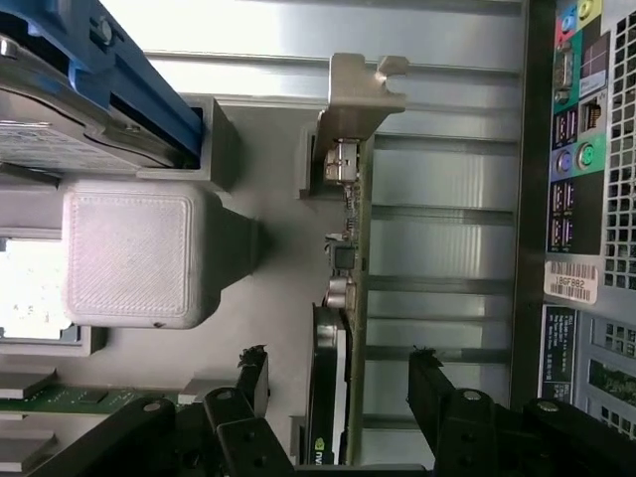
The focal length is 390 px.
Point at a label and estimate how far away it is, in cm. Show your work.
Location: (572, 282)
Edges: (569, 300), (572, 263)
Size in the image = √((572 − 569)² + (300 − 263)²) = 37 px
Physical size ≈ 1.8 cm
Depth = focal length × physical size ÷ size in the image = 390 × 1.8 ÷ 37 = 19.0 cm
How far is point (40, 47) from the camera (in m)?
0.076
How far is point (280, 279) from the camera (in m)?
0.217
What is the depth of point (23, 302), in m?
0.196
